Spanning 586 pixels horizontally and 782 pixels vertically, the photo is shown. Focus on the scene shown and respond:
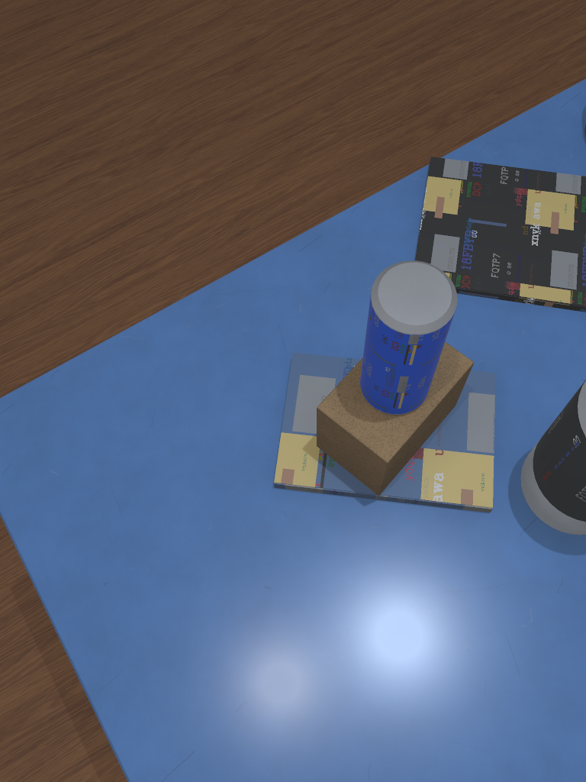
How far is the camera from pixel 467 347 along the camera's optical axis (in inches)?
27.55

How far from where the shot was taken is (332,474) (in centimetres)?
63.9

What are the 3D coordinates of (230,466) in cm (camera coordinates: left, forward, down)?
(5.6, 65.8, 6.7)

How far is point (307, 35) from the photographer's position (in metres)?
2.07

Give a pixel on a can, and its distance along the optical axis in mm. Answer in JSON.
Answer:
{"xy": [405, 334], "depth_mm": 449}

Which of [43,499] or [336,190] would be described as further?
[336,190]

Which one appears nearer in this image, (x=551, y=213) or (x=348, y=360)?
(x=348, y=360)

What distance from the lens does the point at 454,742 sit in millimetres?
562

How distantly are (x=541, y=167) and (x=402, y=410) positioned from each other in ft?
1.27

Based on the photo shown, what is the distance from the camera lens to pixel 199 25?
82.74 inches

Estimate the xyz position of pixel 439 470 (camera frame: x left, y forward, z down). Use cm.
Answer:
(-12.6, 63.8, 6.9)

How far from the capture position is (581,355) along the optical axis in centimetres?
69.3

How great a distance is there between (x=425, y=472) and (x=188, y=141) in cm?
152.4

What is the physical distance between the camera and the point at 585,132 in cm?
79.3

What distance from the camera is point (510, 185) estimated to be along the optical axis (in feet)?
2.51

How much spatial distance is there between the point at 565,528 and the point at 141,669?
1.193 ft

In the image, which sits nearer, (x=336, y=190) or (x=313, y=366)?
(x=313, y=366)

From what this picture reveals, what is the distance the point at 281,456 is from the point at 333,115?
1520 millimetres
